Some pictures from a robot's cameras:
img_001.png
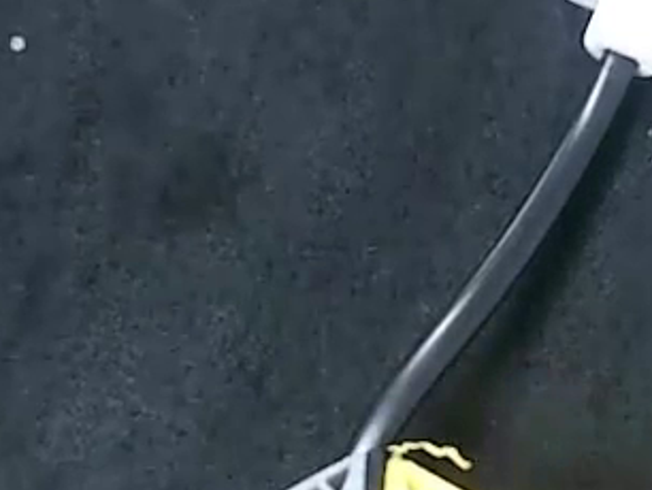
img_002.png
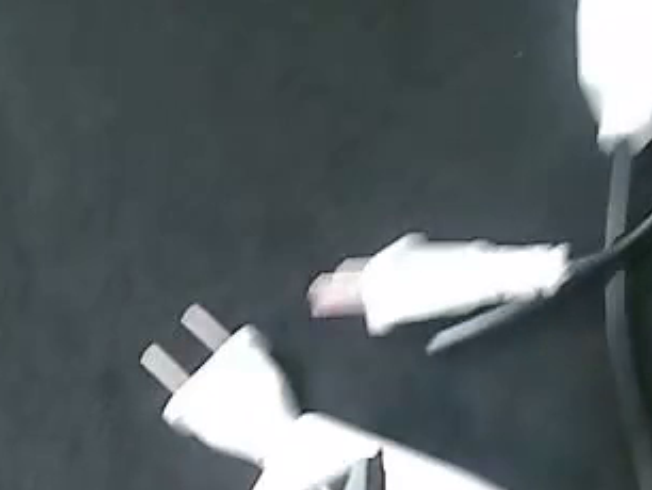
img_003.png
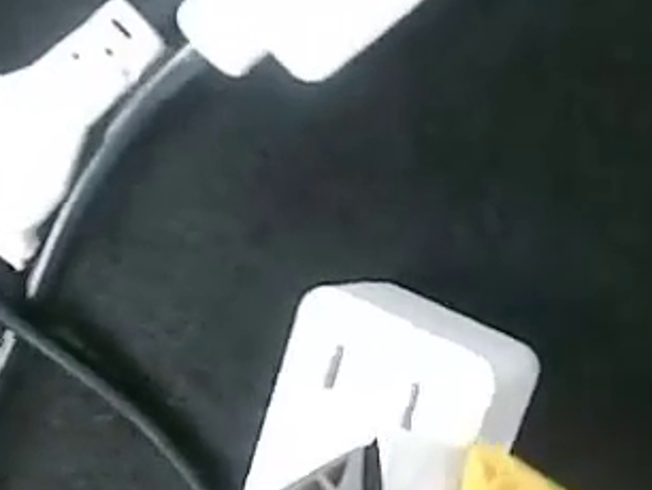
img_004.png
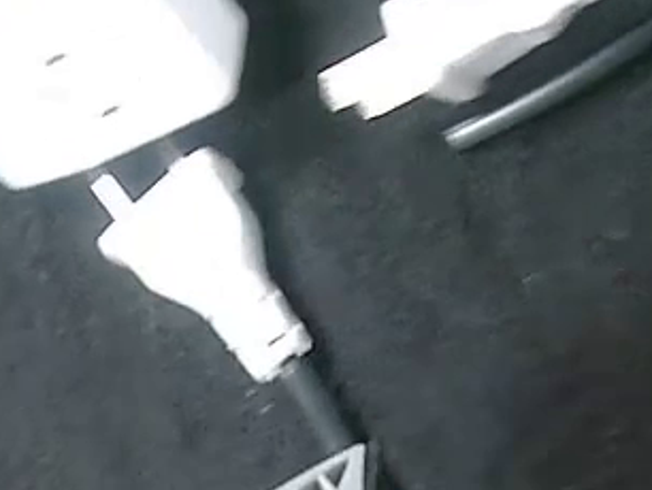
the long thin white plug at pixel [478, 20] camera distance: 5.9 inches
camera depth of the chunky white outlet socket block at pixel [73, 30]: 6.4 inches
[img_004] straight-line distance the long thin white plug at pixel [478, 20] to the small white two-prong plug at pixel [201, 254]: 2.4 inches
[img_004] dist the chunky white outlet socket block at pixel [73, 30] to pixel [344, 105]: 1.7 inches
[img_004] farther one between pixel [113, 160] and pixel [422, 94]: pixel [113, 160]
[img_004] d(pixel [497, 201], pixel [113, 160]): 3.1 inches
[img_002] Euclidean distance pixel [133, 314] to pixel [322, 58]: 3.2 inches
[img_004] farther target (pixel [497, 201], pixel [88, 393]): pixel [88, 393]
